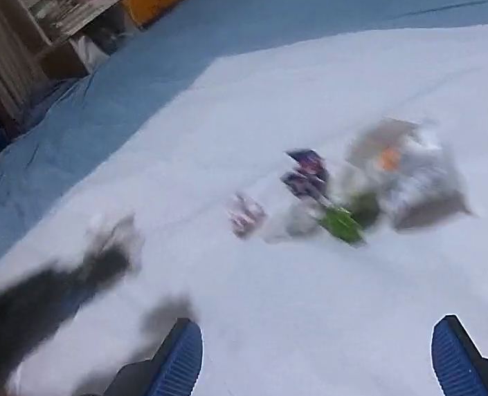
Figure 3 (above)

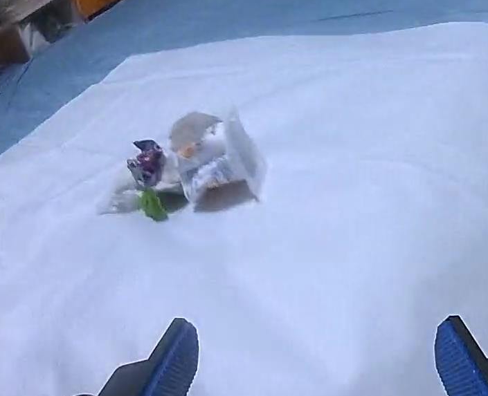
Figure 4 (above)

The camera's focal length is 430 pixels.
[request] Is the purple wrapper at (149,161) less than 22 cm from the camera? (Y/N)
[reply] N.
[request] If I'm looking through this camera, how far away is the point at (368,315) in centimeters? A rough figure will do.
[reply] 24
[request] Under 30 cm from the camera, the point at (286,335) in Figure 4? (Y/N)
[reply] Y.
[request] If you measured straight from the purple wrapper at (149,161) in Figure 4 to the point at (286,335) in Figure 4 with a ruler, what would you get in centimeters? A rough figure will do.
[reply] 26
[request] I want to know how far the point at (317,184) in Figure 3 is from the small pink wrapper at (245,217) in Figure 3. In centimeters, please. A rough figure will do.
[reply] 8
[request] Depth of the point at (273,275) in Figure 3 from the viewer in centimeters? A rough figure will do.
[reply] 34
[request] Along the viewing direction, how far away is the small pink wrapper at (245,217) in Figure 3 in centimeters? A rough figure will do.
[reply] 41
